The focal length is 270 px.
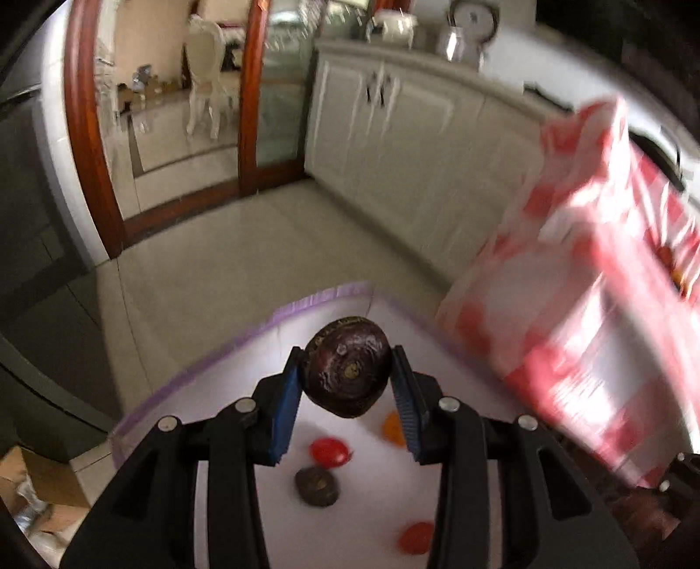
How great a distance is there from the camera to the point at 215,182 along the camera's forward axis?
129.8 centimetres

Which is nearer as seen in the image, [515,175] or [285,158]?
[515,175]

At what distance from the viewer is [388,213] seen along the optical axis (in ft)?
3.509

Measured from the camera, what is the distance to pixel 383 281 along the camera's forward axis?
3.483 ft

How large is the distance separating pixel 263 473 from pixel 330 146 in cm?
125.3

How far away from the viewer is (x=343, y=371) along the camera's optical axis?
0.349 feet

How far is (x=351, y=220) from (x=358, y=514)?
1.214m

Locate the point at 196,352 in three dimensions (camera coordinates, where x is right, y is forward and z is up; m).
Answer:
(-0.484, 0.740, -0.204)

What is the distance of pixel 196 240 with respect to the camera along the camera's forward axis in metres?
1.028

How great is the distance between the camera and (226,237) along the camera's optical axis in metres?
1.073

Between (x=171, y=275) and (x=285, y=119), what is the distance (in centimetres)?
96.1

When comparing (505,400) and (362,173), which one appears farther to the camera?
(362,173)

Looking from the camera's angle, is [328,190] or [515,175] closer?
[515,175]

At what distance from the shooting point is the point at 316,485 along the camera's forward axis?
0.606 feet

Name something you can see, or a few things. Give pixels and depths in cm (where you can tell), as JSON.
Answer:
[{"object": "dark purple round fruit", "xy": [349, 366], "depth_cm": 10.8}, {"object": "red-and-white checked tablecloth", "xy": [604, 315]}, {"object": "orange fruit", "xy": [393, 429], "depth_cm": 23.6}, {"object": "red fruit", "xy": [329, 452], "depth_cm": 20.4}, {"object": "cardboard box", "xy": [35, 486]}]

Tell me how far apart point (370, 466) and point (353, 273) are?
86.8cm

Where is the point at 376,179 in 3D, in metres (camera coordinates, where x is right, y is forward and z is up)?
(0.113, 1.031, 0.441)

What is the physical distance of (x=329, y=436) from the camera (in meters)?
0.234
